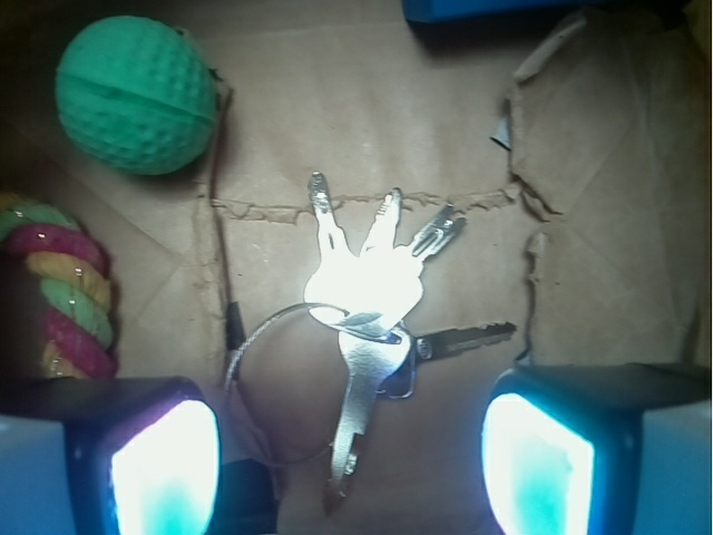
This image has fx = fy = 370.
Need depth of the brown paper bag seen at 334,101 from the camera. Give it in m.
0.121 m.

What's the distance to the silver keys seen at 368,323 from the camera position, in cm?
11.6 cm.

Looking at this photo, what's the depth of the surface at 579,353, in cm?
12.1 cm.

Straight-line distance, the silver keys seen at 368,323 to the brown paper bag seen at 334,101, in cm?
7.4 cm.

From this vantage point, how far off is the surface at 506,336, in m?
0.122 m.

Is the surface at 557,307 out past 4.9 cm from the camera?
Yes.

